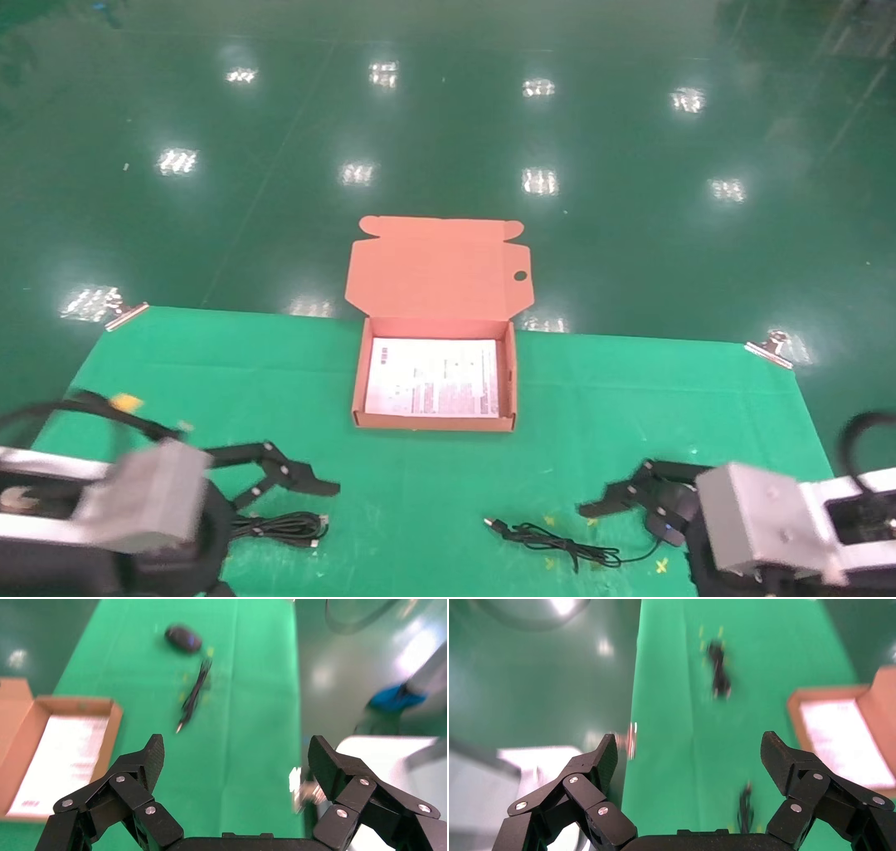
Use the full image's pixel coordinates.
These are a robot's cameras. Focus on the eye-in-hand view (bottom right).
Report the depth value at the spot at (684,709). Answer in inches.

The depth is 21.3 in.

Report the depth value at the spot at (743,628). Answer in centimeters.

It's roughly 65.9 cm from the lens.

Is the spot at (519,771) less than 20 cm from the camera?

No

